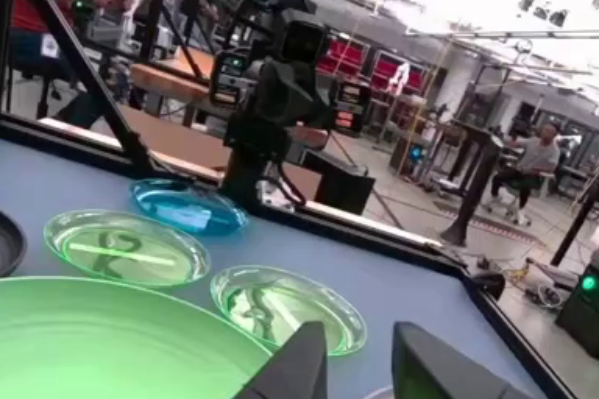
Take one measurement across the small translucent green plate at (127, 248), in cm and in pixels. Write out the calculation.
Real span: about 16.0 cm
Opposite edges: (44, 233), (209, 263)
Span in pixels = sqrt((209 - 44)^2 + (263 - 233)^2) = 168 px
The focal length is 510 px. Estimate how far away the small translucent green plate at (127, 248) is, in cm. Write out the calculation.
Distance = focal length * real span / span in pixels = 510 * 16.0 / 168 = 48.6 cm
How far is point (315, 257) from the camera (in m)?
0.695
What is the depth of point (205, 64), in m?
2.135
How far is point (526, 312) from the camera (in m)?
3.899
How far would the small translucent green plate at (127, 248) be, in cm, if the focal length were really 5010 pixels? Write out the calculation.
Distance = focal length * real span / span in pixels = 5010 * 16.0 / 168 = 477.1 cm
